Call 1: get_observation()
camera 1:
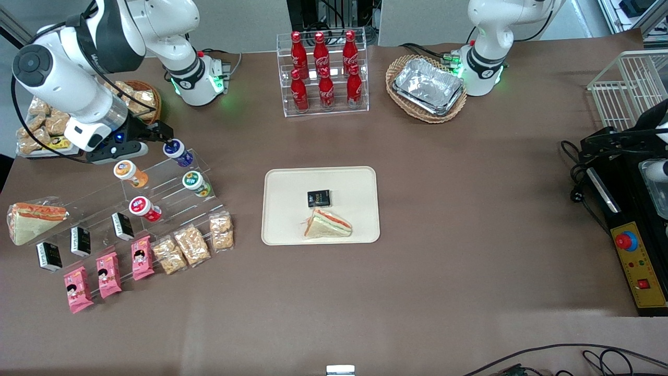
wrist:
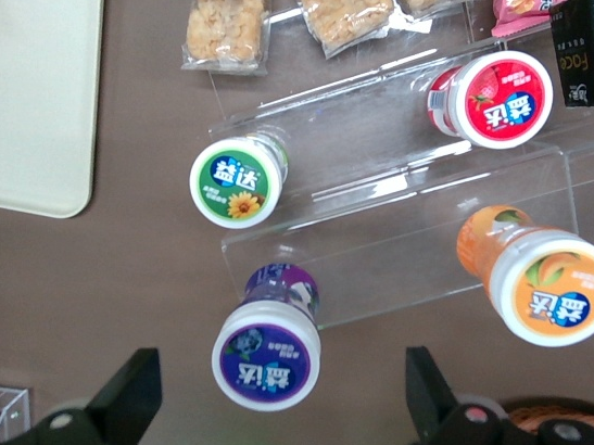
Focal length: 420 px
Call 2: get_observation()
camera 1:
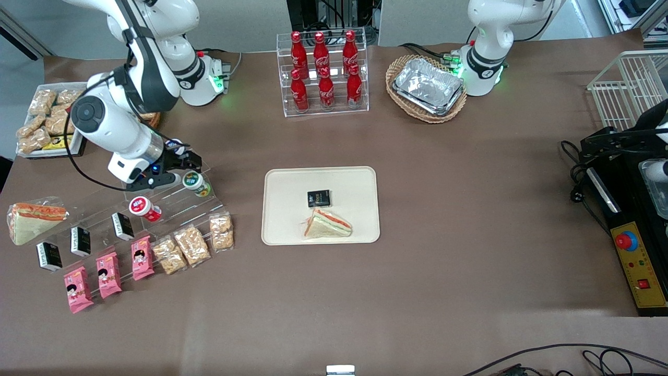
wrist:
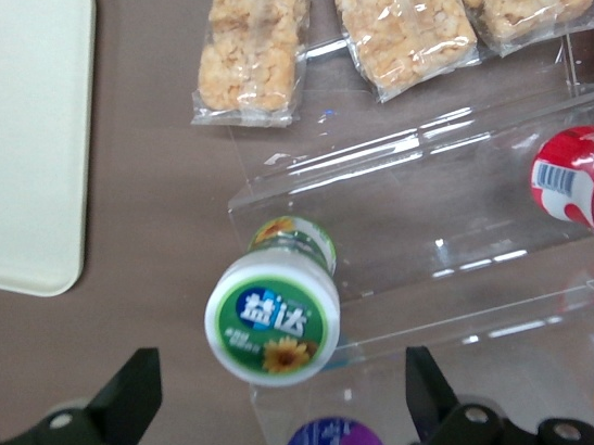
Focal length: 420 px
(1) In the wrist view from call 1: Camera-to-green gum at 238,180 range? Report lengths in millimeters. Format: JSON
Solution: {"answer_mm": 252}
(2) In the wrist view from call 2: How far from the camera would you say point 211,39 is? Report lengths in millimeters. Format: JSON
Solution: {"answer_mm": 269}
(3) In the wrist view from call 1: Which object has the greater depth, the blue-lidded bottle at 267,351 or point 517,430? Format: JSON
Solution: {"answer": "blue-lidded bottle at 267,351"}
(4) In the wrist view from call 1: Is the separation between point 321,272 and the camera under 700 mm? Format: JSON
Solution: {"answer": true}
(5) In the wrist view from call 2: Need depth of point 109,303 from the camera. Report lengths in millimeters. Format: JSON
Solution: {"answer_mm": 367}
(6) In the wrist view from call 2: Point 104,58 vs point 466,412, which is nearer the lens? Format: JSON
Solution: {"answer": "point 466,412"}
